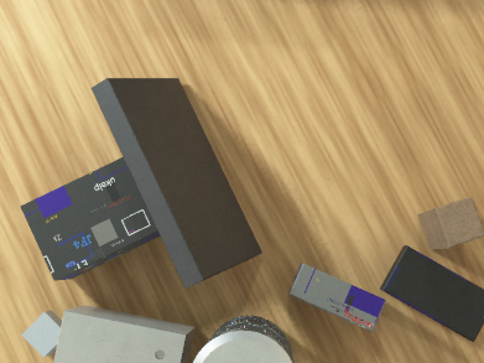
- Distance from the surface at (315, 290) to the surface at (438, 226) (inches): 3.2 inches
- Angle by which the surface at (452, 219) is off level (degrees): 0°
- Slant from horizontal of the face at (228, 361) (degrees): 0°
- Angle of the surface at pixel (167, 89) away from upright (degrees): 25°
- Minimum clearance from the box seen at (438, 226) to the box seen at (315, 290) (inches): 1.7 inches
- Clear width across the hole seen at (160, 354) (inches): 0.2 inches
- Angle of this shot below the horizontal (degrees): 85°
